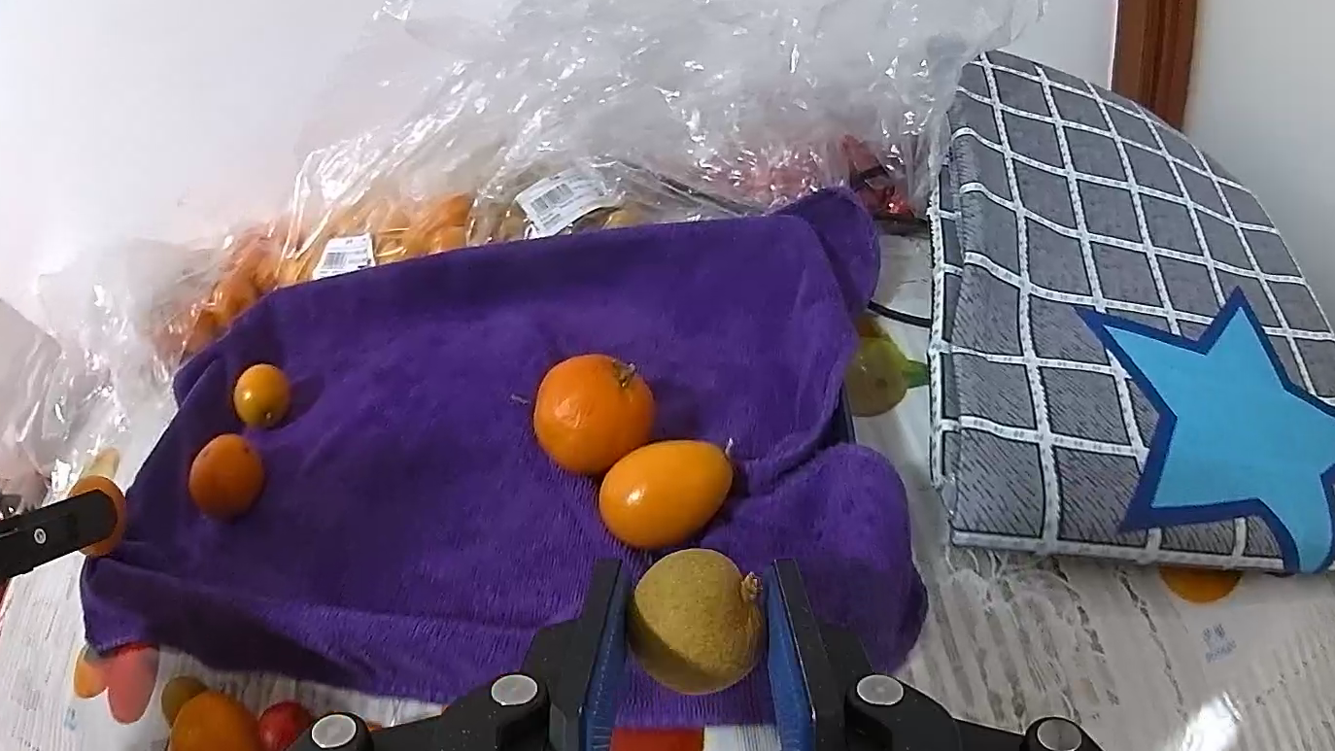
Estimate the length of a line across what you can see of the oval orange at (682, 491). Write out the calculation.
Physical size ≈ 4.2 cm
Opposite edges: (598, 507), (732, 482)
Size in pixels = √((732 − 598)² + (507 − 482)²) = 136 px
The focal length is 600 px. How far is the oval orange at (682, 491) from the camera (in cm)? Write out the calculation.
Distance = focal length × physical size / size in pixels = 600 × 4.2 / 136 = 18.5 cm
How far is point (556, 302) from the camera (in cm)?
29.0
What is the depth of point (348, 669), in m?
0.15
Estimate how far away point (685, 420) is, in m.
0.23
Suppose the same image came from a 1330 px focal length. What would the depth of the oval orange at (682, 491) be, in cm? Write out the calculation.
Distance = focal length × physical size / size in pixels = 1330 × 4.2 / 136 = 41.1 cm
